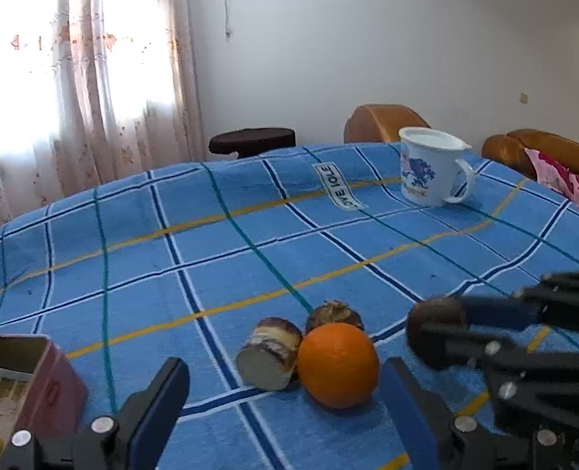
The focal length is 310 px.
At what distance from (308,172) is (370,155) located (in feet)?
0.396

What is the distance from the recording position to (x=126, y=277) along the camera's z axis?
0.272 metres

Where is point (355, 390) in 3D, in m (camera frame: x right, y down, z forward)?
(0.033, 0.074, 0.133)

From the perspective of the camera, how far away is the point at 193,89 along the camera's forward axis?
6.923ft

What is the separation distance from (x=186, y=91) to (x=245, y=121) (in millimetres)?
551

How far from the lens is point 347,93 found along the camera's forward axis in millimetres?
2250

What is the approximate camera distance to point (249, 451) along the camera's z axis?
127 millimetres

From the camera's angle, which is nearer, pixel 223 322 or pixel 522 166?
pixel 223 322

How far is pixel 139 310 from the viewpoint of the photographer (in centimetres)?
22.8

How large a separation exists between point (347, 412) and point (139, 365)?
0.138m

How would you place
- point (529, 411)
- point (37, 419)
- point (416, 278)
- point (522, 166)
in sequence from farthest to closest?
point (522, 166), point (416, 278), point (37, 419), point (529, 411)

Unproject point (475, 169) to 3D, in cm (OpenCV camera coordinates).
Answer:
(30.2, -11.8, 43.2)

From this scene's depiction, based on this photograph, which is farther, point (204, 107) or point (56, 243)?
point (204, 107)

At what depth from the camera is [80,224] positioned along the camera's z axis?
32.1cm

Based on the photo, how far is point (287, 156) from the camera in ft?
1.413

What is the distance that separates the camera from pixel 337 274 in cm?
26.3

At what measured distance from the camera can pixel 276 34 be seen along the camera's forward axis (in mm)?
2073

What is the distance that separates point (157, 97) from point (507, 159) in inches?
102.34

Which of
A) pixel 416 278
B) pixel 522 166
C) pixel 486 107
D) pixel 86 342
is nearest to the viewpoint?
pixel 86 342

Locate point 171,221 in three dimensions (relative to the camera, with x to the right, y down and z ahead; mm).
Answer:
(-139, -19, 349)

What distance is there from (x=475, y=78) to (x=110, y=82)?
2642 mm

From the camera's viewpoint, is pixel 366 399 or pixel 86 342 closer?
pixel 366 399

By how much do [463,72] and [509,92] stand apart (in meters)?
0.500
